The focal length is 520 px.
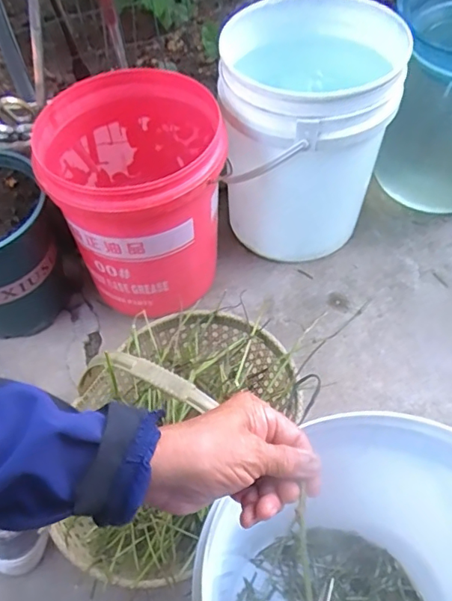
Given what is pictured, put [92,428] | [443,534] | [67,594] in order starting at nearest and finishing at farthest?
[92,428], [443,534], [67,594]

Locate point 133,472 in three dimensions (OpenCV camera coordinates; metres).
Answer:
(-0.059, 0.110, 0.318)

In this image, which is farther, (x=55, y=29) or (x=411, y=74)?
(x=55, y=29)

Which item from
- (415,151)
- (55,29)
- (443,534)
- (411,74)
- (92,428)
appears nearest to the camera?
(92,428)

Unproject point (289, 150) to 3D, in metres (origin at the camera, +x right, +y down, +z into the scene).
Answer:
(0.098, -0.232, 0.871)

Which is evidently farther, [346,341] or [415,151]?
[415,151]

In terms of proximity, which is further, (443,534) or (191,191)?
(191,191)

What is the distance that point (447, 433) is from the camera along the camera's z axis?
482 millimetres

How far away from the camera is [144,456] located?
1.049 feet

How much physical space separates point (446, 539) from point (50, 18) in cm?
152.3

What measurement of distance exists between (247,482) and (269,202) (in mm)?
699

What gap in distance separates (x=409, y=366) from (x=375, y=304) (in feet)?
0.479

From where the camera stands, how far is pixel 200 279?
0.980 metres

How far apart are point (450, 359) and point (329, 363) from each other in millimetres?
221

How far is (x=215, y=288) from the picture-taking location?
3.559 ft

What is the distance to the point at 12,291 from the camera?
89.8cm

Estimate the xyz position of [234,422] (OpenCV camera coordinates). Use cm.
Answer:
(0.5, 8.6, 35.2)

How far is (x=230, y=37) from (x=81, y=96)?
287mm

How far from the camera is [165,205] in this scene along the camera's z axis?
792 mm

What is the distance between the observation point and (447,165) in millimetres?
1096

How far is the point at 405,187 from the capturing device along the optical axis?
116.2 centimetres

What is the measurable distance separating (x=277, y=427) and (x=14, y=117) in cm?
88.0

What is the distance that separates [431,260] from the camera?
1114 mm
